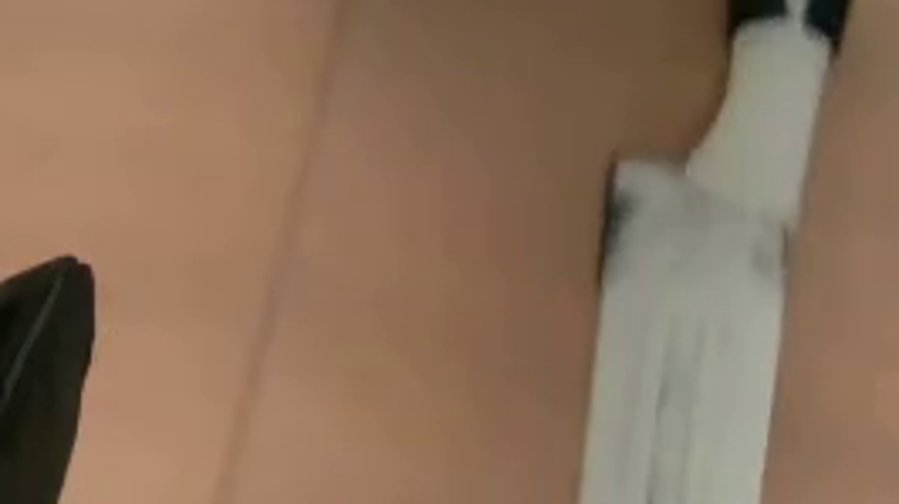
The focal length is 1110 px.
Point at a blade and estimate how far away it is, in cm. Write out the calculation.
Pixel: (701, 218)
Opposite edges: (606, 257), (783, 287)
Size in the image = sqrt((783 - 606)^2 + (287 - 257)^2) = 180 px
Physical size: about 4.6 cm
Distance from the camera = focal length * physical size / size in the image = 1110 * 4.6 / 180 = 28.4 cm
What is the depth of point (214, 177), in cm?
30.8
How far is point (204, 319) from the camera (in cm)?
30.3
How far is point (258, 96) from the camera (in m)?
0.310
